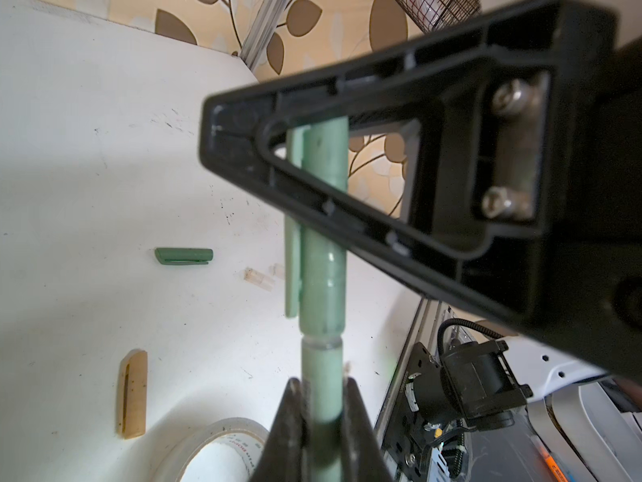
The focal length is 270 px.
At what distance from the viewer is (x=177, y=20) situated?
541 millimetres

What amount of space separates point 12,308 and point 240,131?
26.2cm

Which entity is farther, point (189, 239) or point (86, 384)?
point (189, 239)

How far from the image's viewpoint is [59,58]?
1.123 ft

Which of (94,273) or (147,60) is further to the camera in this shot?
(147,60)

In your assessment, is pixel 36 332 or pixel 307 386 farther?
pixel 36 332

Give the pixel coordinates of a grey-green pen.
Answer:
(321, 362)

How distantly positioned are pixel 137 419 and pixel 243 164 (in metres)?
0.233

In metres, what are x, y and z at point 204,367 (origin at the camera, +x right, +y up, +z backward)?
(-0.111, -0.113, -0.257)

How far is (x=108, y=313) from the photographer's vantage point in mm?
233

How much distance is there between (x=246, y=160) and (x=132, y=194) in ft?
1.035

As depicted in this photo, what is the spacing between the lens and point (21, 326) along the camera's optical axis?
0.197 m

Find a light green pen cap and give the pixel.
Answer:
(323, 267)

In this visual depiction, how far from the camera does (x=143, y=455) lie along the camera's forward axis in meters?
0.200

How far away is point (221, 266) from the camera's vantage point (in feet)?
1.069

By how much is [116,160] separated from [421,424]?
1.649 ft

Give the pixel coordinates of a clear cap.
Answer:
[259,278]

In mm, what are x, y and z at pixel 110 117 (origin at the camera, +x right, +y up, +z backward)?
(-268, 147, -342)

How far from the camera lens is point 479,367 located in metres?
0.319

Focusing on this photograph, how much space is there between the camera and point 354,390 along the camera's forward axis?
7.7 centimetres
